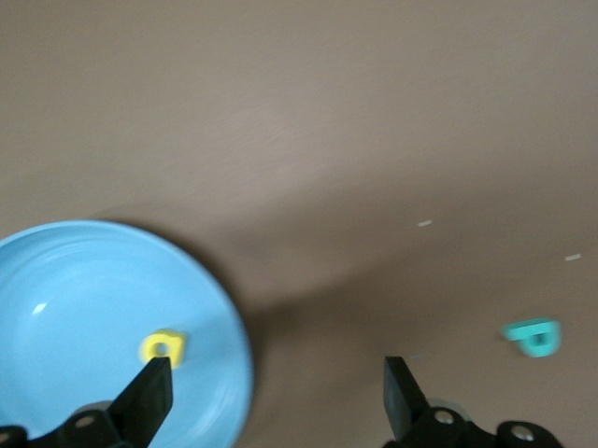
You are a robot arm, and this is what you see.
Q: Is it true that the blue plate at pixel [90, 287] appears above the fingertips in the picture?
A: yep
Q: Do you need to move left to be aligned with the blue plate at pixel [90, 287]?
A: yep
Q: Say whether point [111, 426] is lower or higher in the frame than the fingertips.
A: lower
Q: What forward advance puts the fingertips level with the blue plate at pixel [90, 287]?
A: 2.9 in
